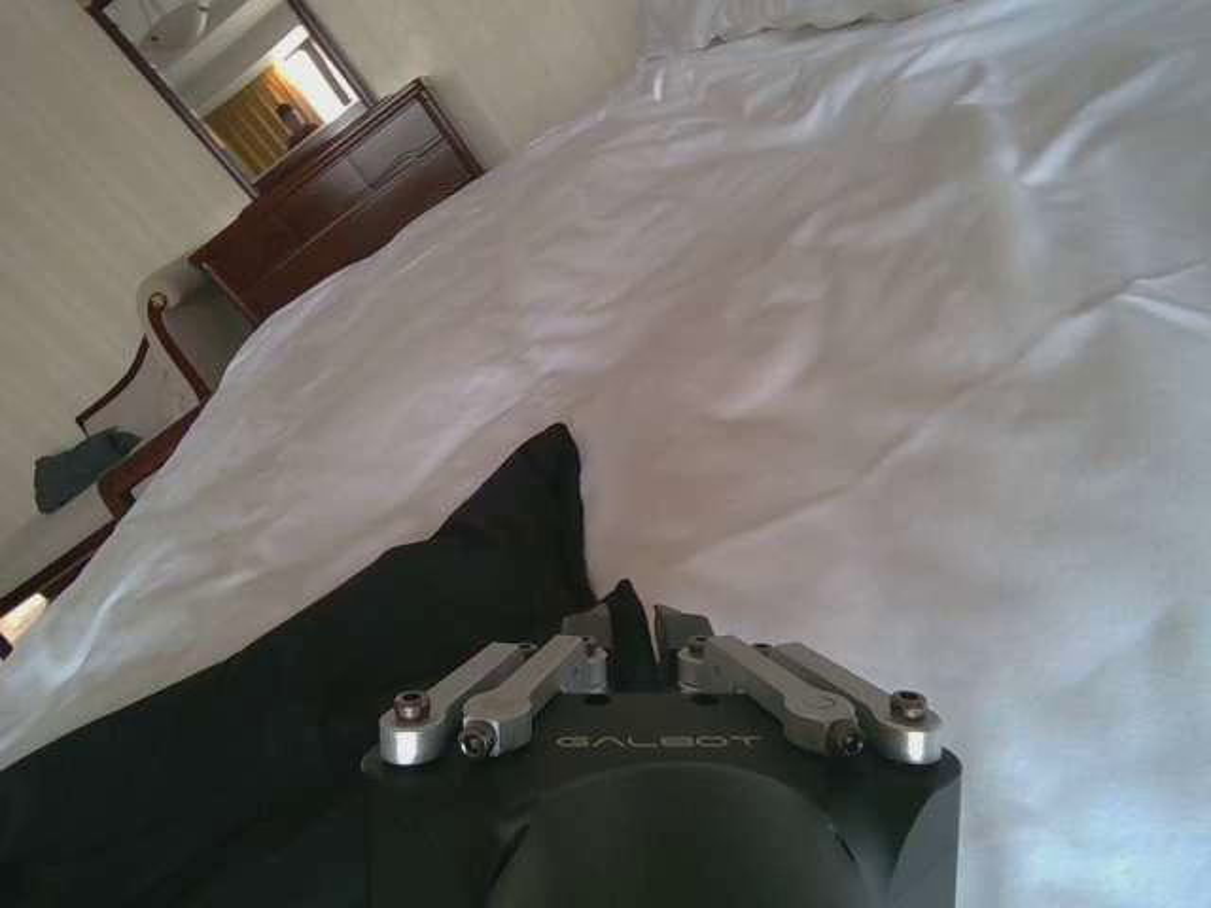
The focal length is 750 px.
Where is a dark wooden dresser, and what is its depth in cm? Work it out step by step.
Pixel: (326, 212)
Edges: (220, 285), (451, 125)
Size in the image = √((451 − 220)² + (285 − 125)²) = 281 px
True size ≈ 111.3 cm
Depth = focal length × true size ÷ size in the image = 750 × 111.3 ÷ 281 = 297.1 cm
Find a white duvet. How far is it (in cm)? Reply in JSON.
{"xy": [856, 294], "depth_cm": 33.5}
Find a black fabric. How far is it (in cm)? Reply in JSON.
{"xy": [212, 793], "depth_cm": 32.0}
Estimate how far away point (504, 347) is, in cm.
60.4
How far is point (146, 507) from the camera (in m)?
0.953
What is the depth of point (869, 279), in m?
0.337
